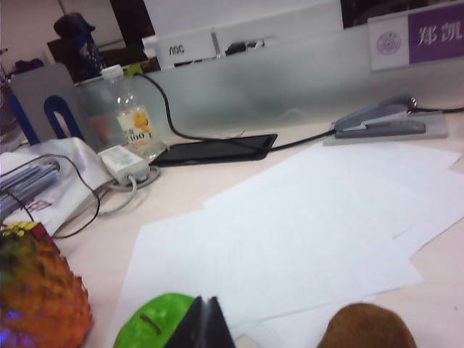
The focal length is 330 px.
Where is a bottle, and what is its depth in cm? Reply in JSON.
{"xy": [133, 116], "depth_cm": 69.3}
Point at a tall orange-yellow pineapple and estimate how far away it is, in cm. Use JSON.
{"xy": [46, 313], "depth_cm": 27.7}
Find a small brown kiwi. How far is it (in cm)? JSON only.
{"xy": [361, 325], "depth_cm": 21.2}
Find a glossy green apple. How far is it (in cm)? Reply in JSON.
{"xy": [150, 328], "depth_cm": 23.8}
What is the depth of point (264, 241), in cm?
38.7
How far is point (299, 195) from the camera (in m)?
0.454
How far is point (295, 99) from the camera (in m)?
0.671
